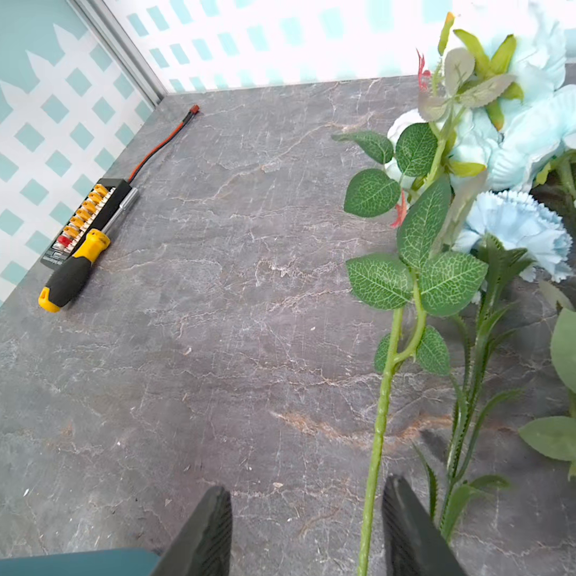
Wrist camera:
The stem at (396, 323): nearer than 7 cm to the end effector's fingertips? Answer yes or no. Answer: no
